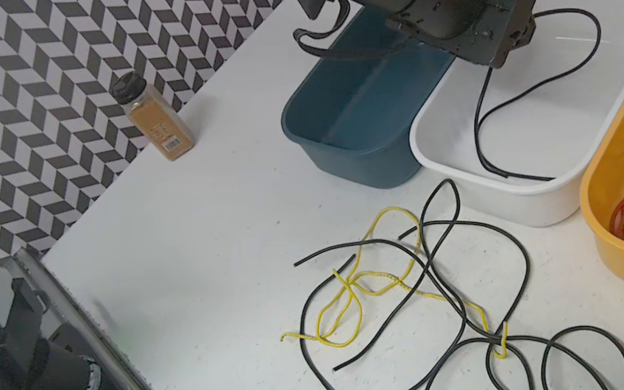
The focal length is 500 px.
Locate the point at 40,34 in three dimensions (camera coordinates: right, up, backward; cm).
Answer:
(-34.8, 19.3, -72.3)

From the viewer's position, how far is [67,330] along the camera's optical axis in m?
0.608

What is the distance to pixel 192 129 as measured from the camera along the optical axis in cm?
79.6

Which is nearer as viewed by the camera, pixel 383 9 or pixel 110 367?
pixel 383 9

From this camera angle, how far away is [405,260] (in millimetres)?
464

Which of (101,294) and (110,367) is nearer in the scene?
(110,367)

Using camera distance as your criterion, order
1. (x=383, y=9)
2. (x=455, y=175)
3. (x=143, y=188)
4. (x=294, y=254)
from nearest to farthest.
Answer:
1. (x=383, y=9)
2. (x=455, y=175)
3. (x=294, y=254)
4. (x=143, y=188)

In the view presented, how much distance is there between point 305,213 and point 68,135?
406 millimetres

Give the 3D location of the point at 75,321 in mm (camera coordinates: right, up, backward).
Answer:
(-283, -150, -631)

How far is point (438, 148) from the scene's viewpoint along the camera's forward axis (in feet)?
1.560

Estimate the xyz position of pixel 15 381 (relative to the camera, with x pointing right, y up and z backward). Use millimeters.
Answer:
(-251, -153, -445)

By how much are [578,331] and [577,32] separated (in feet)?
1.080

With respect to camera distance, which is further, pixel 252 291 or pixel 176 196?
pixel 176 196

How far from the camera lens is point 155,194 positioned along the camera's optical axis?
0.742 m

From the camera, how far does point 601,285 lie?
35.8 cm

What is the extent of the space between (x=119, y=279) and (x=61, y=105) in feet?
0.852

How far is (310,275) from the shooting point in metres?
0.508

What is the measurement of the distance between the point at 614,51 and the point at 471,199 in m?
0.224

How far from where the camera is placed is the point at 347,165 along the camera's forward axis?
49.5 centimetres

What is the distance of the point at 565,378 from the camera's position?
32.8 cm

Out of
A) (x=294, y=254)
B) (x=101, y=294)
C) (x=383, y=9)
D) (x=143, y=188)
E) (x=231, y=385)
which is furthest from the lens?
(x=143, y=188)

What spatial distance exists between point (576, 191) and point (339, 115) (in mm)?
314

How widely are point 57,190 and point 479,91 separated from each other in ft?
2.013
